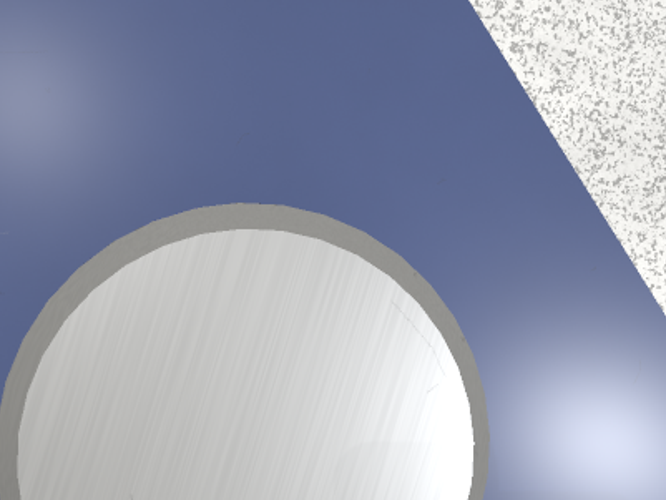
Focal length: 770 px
Distance of the can @ (241, 449) from the lens? Roughly is fine.
11 cm.
What is the depth value of the spot at (190, 58)? Roughly is fine.
22 cm.
Estimate the camera's range to the spot at (107, 348). Roughly is fine.
11 cm.
Between the spot at (258, 123) and the spot at (474, 444), which is at greater depth?
The spot at (258, 123).
Depth estimate for the spot at (527, 228), please. Roughly is fine.
23 cm.
I want to know how far the spot at (449, 135) is from the camera. Roughly is fine.
23 cm.
What's the depth to the spot at (180, 70)? Roughly is fine.
22 cm.
